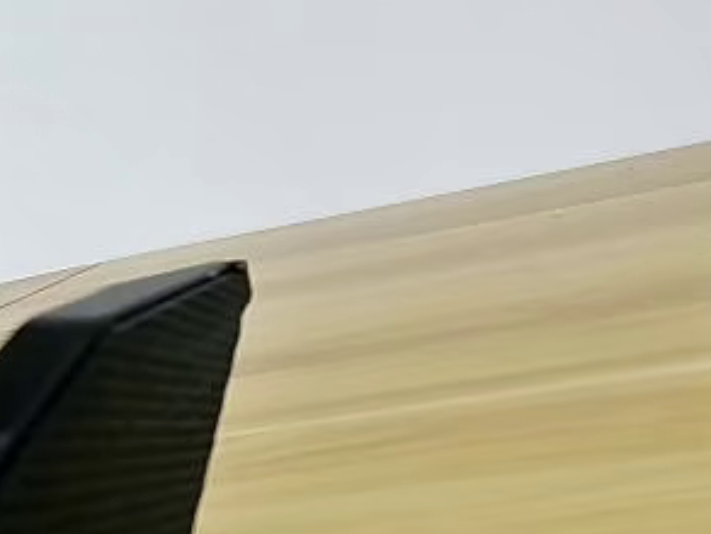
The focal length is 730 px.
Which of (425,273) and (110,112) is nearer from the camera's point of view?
(425,273)

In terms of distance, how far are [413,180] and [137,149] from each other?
250mm

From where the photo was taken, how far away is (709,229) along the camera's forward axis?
0.389 metres

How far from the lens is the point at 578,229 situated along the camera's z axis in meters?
0.460

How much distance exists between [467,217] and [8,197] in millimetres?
442

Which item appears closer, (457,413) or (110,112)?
(457,413)

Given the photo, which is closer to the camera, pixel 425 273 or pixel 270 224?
pixel 425 273

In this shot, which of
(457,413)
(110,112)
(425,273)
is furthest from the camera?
(110,112)

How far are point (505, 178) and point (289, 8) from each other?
23.0cm

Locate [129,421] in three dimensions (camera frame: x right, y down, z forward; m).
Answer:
(-0.022, 0.015, 0.078)

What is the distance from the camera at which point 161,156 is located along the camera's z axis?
683mm

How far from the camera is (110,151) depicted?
2.274ft

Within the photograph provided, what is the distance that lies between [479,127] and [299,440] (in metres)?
0.366

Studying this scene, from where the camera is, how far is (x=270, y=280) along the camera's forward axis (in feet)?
1.786

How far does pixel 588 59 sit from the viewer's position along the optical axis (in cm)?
55.7

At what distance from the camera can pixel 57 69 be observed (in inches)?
26.72

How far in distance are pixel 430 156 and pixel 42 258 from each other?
0.386 metres

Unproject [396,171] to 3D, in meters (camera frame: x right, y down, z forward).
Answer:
(0.036, -0.083, 0.634)

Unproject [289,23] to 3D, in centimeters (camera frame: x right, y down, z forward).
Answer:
(-5.4, -20.4, 61.0)

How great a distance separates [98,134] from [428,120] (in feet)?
0.978

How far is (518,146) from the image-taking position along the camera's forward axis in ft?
1.963

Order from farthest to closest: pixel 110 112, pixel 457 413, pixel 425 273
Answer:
1. pixel 110 112
2. pixel 425 273
3. pixel 457 413

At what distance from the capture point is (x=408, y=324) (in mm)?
390
